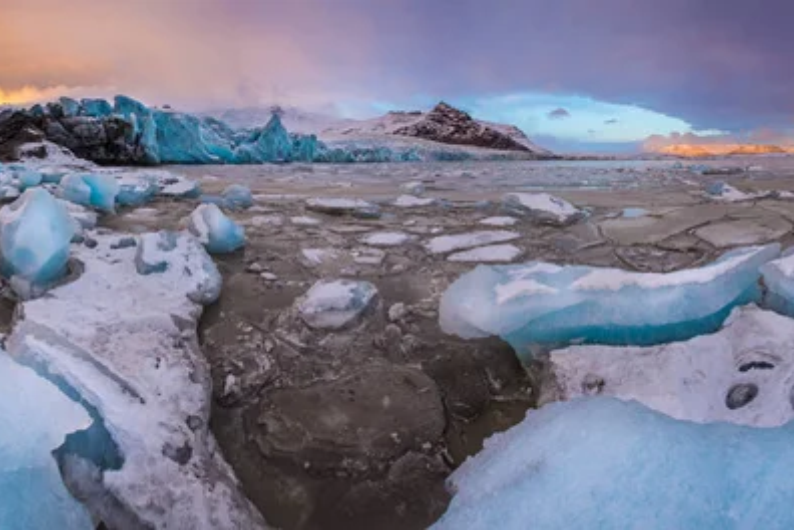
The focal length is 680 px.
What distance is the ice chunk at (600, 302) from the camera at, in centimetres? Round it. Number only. 469
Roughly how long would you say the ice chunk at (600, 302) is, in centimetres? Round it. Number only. 220
